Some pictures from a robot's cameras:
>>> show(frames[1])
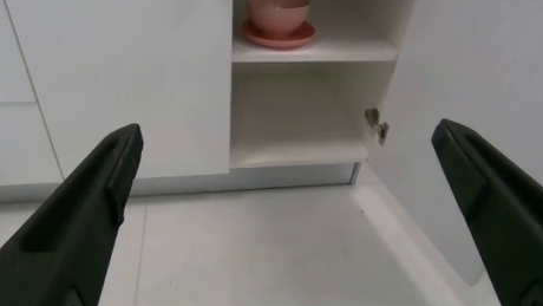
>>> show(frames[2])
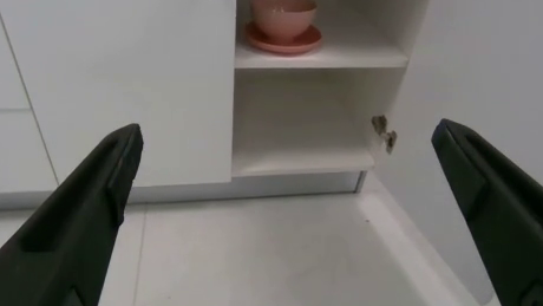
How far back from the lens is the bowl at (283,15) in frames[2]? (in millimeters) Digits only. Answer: 801
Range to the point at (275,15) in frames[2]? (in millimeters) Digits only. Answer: 802
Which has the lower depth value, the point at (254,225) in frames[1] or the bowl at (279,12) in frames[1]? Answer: bowl at (279,12) in frames[1]
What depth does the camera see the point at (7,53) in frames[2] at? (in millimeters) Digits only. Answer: 679
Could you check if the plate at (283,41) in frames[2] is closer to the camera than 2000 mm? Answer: yep
